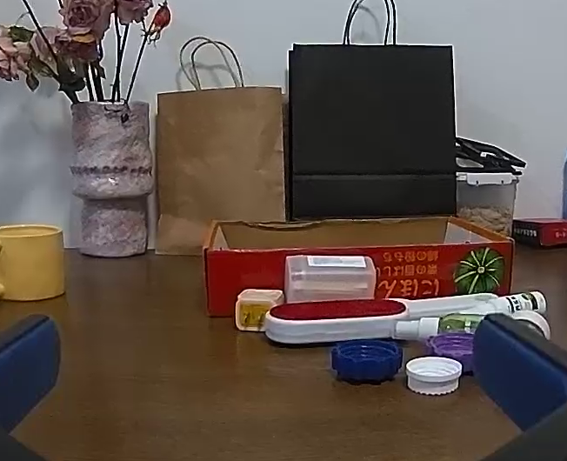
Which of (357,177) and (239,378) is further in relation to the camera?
(357,177)

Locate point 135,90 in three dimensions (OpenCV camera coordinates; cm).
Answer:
(-25.1, -23.5, 105.7)

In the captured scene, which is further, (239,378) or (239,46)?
(239,46)

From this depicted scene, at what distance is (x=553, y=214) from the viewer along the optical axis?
3.634ft

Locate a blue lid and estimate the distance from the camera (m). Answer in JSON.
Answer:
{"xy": [366, 360], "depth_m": 0.476}

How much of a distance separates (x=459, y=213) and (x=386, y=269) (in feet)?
1.285

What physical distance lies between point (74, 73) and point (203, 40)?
23.3 centimetres

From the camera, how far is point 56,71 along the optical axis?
934mm

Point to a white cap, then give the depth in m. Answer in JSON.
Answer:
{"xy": [434, 373], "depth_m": 0.450}

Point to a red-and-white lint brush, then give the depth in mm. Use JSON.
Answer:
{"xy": [343, 321], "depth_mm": 562}

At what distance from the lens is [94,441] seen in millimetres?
378

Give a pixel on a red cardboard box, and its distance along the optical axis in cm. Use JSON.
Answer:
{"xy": [246, 270], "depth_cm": 64.8}

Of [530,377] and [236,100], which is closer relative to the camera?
[530,377]

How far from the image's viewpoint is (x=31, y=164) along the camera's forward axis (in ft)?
3.521

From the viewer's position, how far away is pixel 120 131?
95.3cm

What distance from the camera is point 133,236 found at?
99.8 cm

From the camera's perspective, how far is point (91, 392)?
0.457 meters

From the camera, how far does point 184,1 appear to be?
3.406 ft

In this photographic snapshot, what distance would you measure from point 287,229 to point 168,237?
24.1cm

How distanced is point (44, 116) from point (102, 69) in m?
0.189

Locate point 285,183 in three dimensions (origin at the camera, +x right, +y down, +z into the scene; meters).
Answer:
(0.003, -0.073, 1.004)
